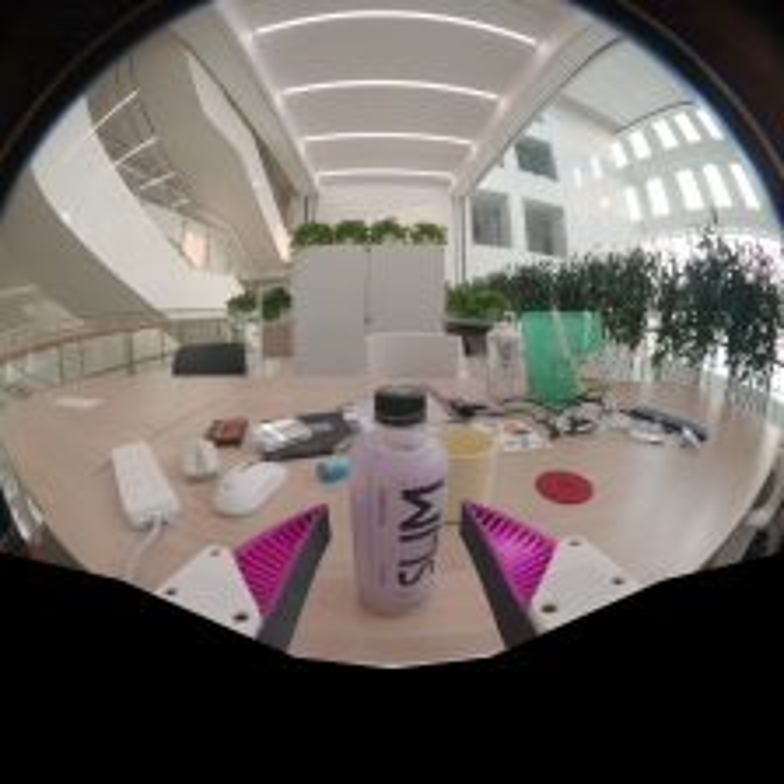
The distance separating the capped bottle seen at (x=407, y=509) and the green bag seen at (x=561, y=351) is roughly 77.3 cm.
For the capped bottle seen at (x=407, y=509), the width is 5.7 cm.
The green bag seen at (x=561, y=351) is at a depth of 75.9 cm.
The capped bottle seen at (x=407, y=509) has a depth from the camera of 16.5 cm.
